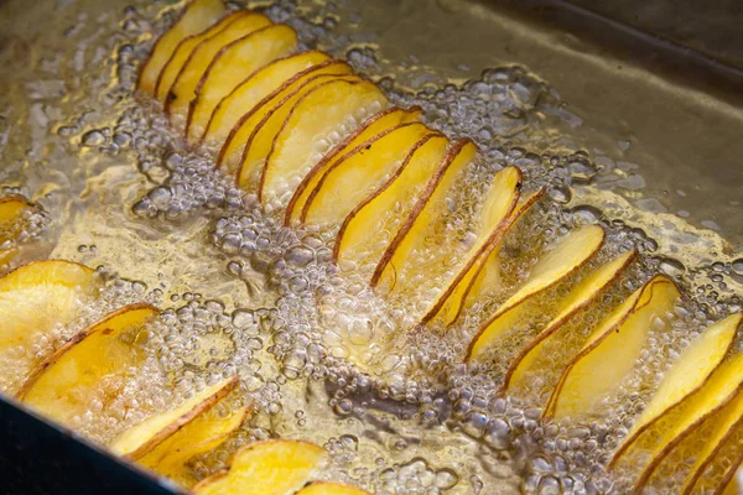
Query: From pixel (243, 25), how far is the potato slice at (482, 243)? Roughly is fine.
Result: About 132 mm.
Query: Work out how far the potato slice at (482, 243) is from the camera's viewpoint. Roughly is fine.
Result: About 417 mm.
Query: Has pixel (707, 168) got more than 220 mm of space between it and the camera?
Result: Yep.
Query: Could you tell me how far apart pixel (198, 292) and pixel (707, 168) really are? Roughly is fine.
Result: About 171 mm.
Query: How far away from the viewer does pixel (544, 173) sit? Roughly is fine.
Result: About 482 mm.
Query: Pixel (243, 25) closer than 900 mm to the lens?
Result: Yep.
Query: Find the depth of pixel (198, 292). Roughly is fine.
Result: About 449 mm.
